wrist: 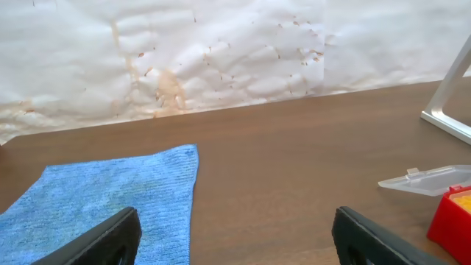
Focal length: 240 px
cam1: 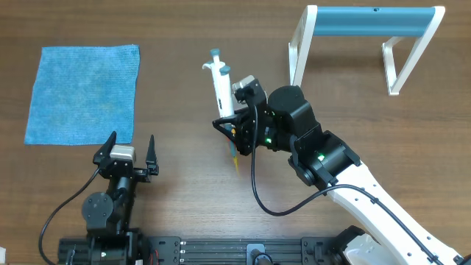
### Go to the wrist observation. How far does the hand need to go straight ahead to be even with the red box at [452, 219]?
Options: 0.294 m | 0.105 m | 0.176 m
0.105 m

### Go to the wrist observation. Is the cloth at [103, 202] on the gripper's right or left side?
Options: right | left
left

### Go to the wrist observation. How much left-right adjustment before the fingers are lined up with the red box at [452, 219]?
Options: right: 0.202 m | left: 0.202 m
right: 0.202 m

